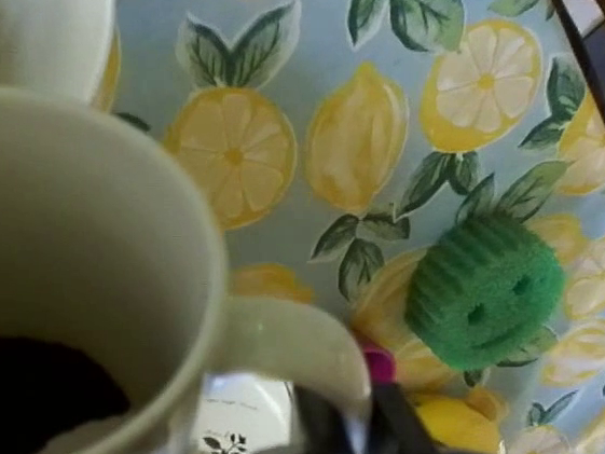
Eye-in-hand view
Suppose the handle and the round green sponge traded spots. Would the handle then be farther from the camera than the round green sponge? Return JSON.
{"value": "yes"}
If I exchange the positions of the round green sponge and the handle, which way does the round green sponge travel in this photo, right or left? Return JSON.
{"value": "left"}
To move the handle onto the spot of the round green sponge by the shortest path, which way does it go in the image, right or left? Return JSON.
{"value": "right"}
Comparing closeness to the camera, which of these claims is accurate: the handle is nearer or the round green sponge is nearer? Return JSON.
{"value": "the handle is nearer"}
